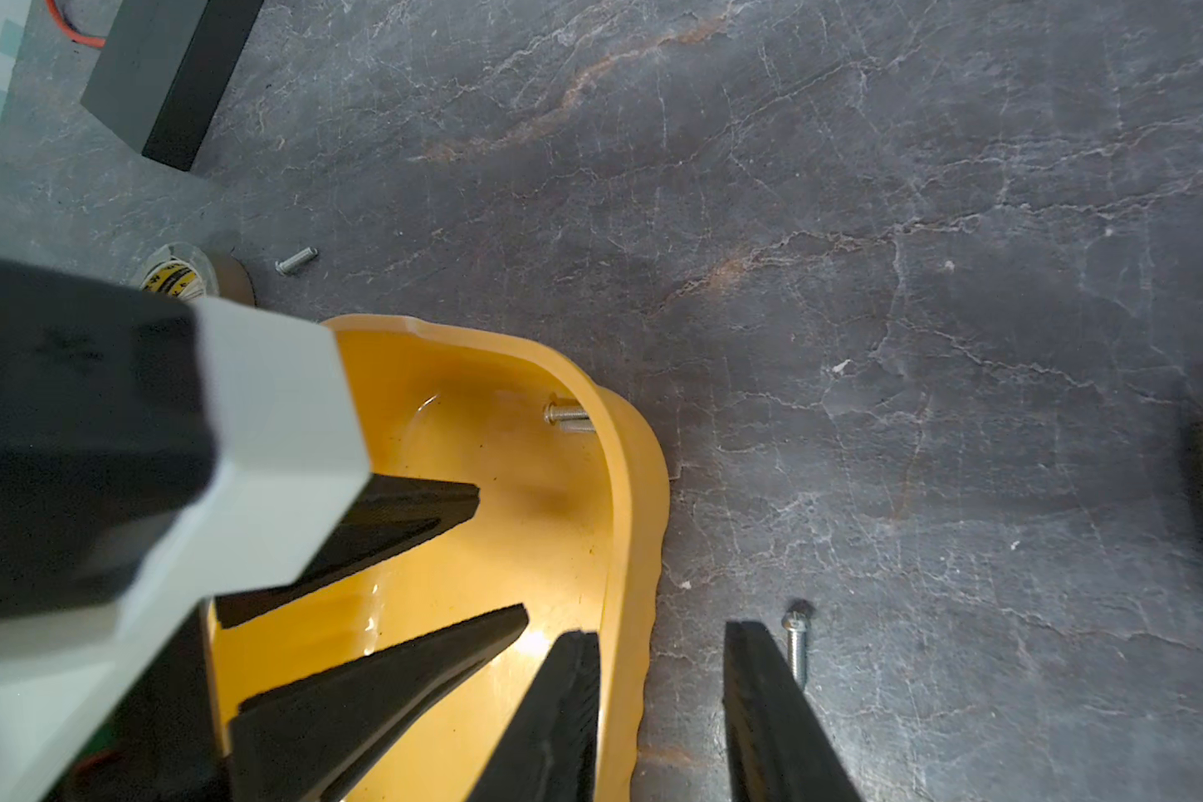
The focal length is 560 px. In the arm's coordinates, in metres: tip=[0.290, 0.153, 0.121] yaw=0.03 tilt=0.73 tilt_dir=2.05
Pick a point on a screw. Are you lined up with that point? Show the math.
Screw: at (798, 622)
Where the gripper would land if lowered straight down: (779, 568)
Offset right in the image ≈ 0.007 m
Offset up in the image ≈ -0.015 m
Image right, in the arm's axes = (cos(yaw), sin(yaw)) = (cos(0.03), sin(0.03)) = (1.000, 0.030)
Image up, in the arm's axes = (-sin(yaw), cos(yaw)) = (-0.030, 1.000)
Move = offset right × image right + offset up × image up = 0.007 × (1.000, 0.030) + (-0.015) × (-0.030, 1.000) = (0.007, -0.015) m
Target = tip + move = (0.290, 0.153) + (0.007, -0.015) = (0.297, 0.138) m
Distance to move = √(0.007² + (-0.015)²) = 0.017 m
Lined up (within 0.02 m)? 0.017 < 0.02, so yes
